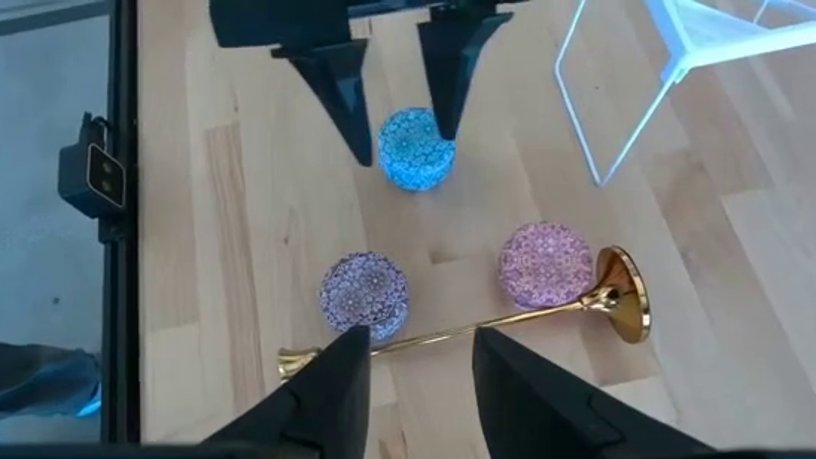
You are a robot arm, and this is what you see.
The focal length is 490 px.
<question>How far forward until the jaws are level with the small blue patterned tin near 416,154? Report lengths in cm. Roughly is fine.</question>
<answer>28</answer>
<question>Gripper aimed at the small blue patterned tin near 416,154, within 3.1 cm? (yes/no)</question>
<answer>yes</answer>
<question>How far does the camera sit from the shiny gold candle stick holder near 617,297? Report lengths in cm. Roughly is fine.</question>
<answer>32</answer>
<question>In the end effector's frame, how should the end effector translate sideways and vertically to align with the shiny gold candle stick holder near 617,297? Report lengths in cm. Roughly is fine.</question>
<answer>right 14 / down 7</answer>
